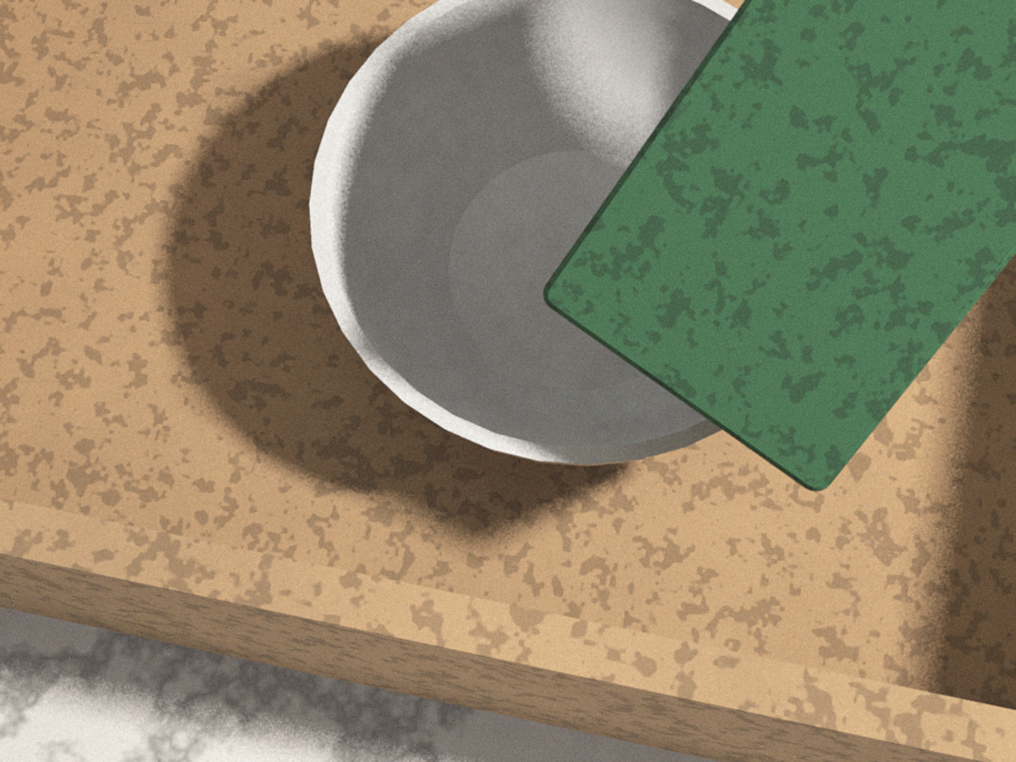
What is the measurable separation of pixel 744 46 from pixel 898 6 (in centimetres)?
2.3

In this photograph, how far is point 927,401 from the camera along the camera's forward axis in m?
0.321

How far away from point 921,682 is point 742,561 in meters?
0.041

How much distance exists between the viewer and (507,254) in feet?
1.076

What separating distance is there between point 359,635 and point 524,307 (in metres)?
0.102

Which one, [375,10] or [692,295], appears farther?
[375,10]

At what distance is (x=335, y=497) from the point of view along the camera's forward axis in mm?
316

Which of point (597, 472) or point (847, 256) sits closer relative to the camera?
point (847, 256)

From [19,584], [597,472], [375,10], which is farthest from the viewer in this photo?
[375,10]

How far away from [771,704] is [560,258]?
12.4 cm

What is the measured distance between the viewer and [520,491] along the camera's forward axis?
316 millimetres

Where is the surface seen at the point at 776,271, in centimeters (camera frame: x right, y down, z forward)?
(4.2, -1.7, 24.4)

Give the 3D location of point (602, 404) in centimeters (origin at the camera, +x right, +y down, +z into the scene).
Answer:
(1.9, 0.5, 31.4)

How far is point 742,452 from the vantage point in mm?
318

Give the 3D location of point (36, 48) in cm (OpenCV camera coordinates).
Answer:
(-10.5, -7.4, 34.9)

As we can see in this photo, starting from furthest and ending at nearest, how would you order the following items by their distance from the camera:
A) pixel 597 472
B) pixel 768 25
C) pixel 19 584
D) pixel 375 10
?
1. pixel 375 10
2. pixel 597 472
3. pixel 19 584
4. pixel 768 25

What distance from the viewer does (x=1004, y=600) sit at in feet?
1.009

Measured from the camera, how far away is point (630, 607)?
308 mm

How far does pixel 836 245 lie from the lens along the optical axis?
242 mm

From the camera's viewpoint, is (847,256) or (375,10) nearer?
(847,256)

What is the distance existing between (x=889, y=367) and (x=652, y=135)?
0.169 feet

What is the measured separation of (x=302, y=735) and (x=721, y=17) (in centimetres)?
16.2

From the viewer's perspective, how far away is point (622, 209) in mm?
246
